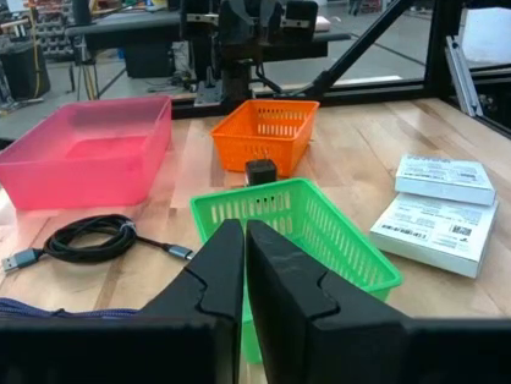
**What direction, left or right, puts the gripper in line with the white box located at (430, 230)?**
right

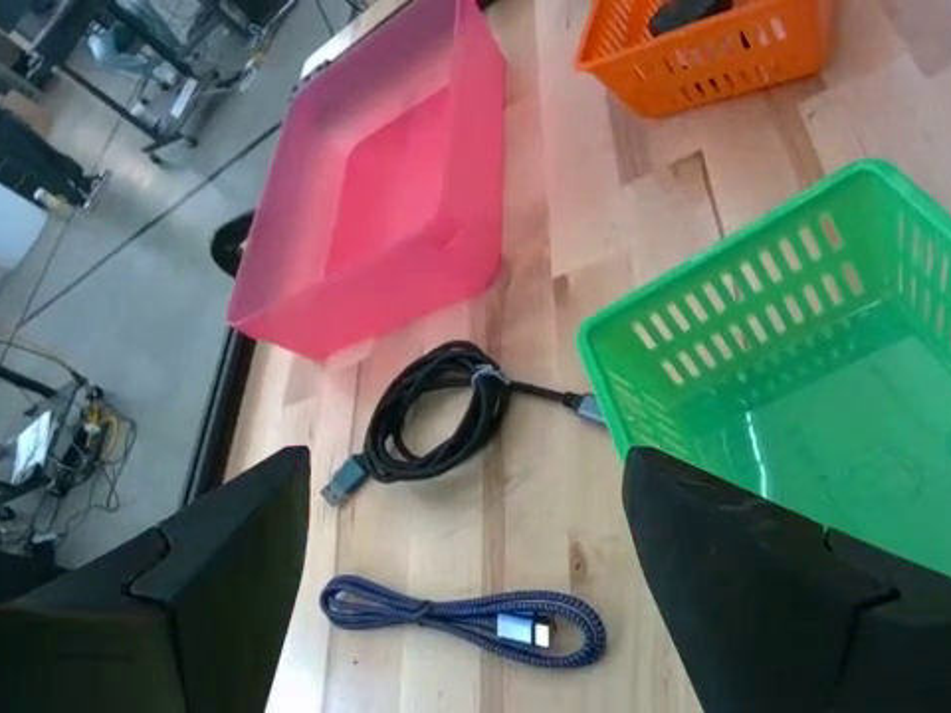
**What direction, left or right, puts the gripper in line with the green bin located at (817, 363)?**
right

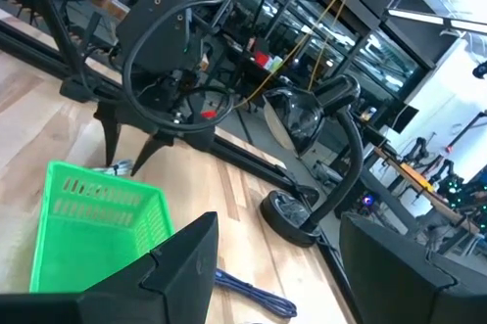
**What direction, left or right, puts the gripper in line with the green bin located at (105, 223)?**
left

